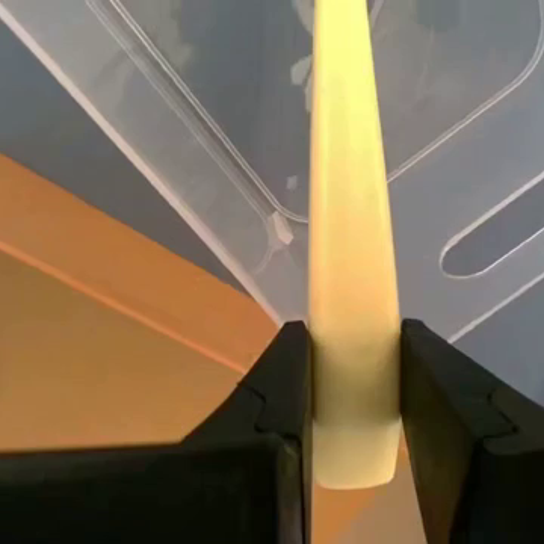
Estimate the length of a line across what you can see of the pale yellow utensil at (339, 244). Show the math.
True size ~ 1.7 cm
Opposite edges: (310, 245), (393, 243)
Apparent size = sqrt((393 - 310)**2 + (245 - 243)**2) = 83 px
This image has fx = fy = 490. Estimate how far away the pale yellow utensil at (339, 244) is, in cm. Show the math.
Depth = focal length * true size / apparent size = 490 * 1.7 / 83 = 10.0 cm
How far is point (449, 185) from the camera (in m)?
0.191
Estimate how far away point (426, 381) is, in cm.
8.1
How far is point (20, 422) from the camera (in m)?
0.199
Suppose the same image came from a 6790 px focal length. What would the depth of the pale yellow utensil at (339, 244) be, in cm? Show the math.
Depth = focal length * true size / apparent size = 6790 * 1.7 / 83 = 139.1 cm
